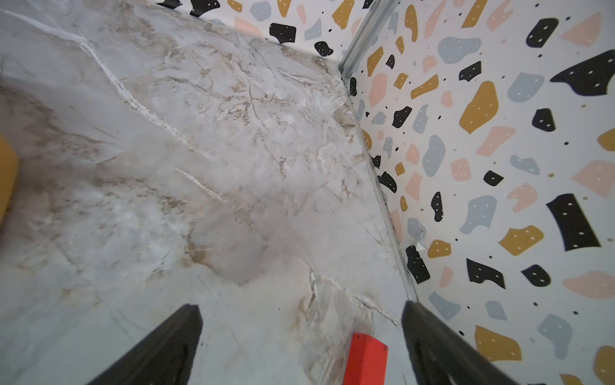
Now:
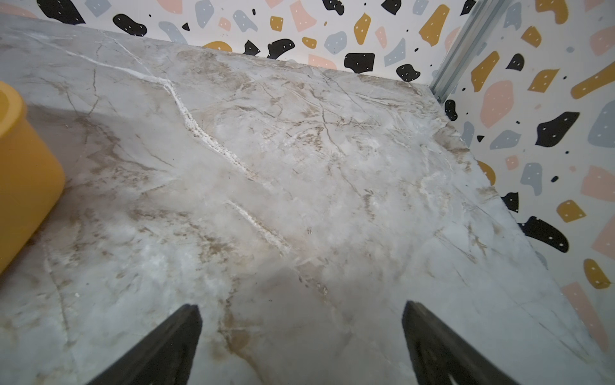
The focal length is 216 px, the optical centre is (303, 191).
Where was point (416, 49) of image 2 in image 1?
[330, 30]
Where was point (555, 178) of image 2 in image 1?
[397, 148]
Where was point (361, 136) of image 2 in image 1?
[280, 113]
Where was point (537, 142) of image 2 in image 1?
[393, 124]
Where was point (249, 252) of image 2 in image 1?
[199, 205]
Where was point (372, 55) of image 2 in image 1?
[294, 28]
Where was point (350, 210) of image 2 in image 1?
[269, 173]
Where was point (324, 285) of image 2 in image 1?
[251, 221]
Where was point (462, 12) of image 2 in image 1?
[363, 7]
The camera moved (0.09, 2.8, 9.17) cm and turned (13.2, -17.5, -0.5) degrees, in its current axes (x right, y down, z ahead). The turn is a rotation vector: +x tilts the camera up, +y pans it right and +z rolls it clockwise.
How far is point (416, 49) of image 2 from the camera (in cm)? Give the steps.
Same point in image 1: (330, 30)
Lens distortion: small, but non-square pixels can throw off triangulation
Estimated depth ≈ 38.6 cm
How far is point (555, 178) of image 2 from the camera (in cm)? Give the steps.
Same point in image 1: (397, 148)
Lens distortion: small
Corrected for the turn = (397, 148) rotated by (-13.2, 17.5, 0.5) degrees = (488, 196)
Parallax in x = 488 - 555 = -67 px
Pixels from centre = 488 - 303 = 185 px
Depth = (focal length * move right - pixels from centre * move ahead) / parallax = (216 * 0.09 - 185 * 9.17) / (-67) = (19.44 - 1696.45) / (-67) = -1677.01 / (-67) = 25.0 cm
